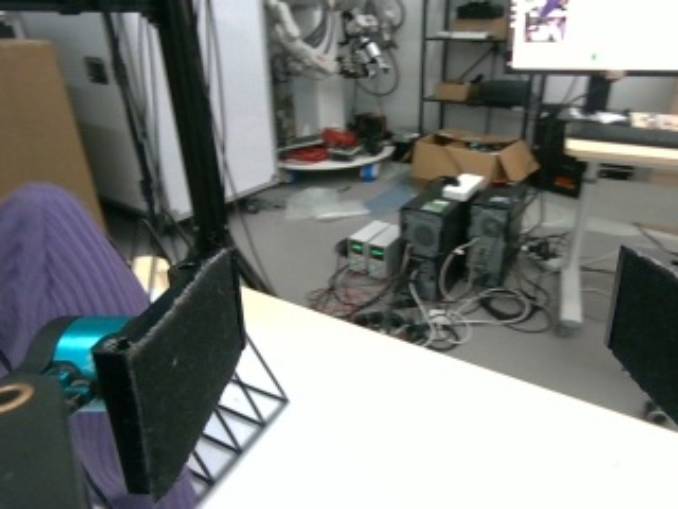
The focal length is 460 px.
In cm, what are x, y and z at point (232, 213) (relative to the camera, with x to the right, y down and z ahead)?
(-57.1, -22.4, 254.6)

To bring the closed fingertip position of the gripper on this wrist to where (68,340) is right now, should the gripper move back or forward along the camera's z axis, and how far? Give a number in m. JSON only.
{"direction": "back", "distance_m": 0.035}

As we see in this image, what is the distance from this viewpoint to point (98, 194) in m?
2.431

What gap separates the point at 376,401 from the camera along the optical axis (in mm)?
424

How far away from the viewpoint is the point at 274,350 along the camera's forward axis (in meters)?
0.499

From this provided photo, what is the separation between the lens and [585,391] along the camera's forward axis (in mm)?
1281

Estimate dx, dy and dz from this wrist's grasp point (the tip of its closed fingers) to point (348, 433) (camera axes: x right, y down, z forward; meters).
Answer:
(-0.010, 0.147, 0.283)

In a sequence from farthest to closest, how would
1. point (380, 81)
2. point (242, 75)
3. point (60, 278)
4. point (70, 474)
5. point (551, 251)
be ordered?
point (380, 81) → point (242, 75) → point (551, 251) → point (60, 278) → point (70, 474)

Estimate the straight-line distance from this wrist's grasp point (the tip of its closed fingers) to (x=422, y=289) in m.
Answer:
1.624

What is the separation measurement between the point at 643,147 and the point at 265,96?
71.43 inches

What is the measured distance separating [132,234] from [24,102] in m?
0.786

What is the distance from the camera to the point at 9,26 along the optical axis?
5.839ft

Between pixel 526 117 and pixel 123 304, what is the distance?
9.291ft

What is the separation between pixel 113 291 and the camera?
260mm

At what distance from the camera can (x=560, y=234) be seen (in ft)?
6.863

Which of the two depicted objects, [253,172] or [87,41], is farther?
[253,172]

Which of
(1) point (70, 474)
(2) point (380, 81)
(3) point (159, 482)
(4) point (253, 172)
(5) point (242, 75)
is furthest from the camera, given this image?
(2) point (380, 81)

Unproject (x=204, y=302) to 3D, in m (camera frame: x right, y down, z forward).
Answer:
(-0.024, 0.009, 0.087)

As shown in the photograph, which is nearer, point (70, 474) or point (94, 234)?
point (70, 474)

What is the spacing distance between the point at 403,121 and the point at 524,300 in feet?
6.872

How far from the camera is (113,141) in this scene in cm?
217.3

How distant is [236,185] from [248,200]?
0.944ft

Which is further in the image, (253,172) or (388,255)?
(253,172)

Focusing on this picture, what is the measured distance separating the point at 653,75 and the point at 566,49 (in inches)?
10.53

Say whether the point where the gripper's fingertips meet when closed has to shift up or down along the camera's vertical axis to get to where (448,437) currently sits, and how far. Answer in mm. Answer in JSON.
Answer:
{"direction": "down", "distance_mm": 149}

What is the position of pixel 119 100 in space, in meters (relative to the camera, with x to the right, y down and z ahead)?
(-0.922, -0.651, 2.022)

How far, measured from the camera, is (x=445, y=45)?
3093 mm
